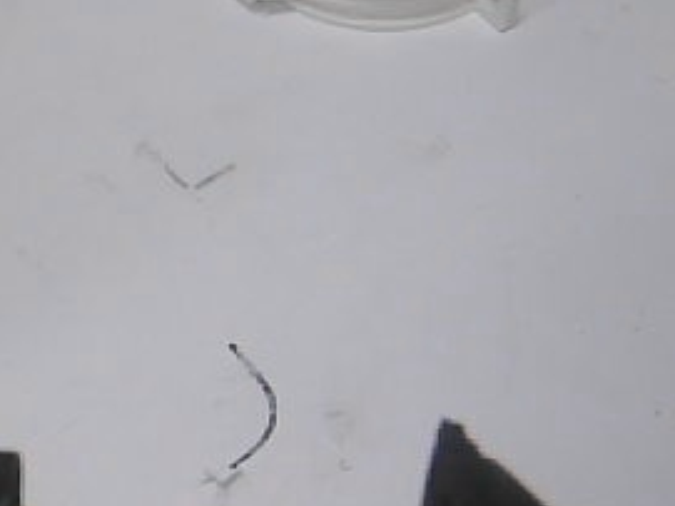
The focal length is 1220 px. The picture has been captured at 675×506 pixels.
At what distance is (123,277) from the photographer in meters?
0.395

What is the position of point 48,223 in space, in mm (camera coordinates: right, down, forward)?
(-97, -10, 405)

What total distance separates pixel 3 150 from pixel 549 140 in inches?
7.51

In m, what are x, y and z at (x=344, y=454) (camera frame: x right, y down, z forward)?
(0.002, 0.060, 0.367)

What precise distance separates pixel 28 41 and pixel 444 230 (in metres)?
0.170

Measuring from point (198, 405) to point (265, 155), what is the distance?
97 millimetres

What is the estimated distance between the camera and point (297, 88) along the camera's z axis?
1.447 feet

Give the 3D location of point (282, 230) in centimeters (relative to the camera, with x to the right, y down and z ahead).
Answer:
(-1.8, -0.8, 40.8)

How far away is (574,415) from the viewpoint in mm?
378

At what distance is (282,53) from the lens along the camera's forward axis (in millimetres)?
449

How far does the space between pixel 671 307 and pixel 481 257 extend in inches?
2.40

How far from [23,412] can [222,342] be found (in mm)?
65

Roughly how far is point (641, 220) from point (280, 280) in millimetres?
123

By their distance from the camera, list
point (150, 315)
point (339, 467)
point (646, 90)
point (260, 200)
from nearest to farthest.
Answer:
1. point (339, 467)
2. point (150, 315)
3. point (260, 200)
4. point (646, 90)

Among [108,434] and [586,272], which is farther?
[586,272]

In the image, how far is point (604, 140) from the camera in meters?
0.436

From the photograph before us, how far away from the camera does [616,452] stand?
1.221 feet

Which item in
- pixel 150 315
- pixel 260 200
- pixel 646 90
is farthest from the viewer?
pixel 646 90

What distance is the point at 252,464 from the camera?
1.191ft

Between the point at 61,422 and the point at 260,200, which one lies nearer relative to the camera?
the point at 61,422

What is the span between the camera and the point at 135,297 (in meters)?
0.392

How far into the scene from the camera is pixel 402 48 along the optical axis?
45.4 centimetres
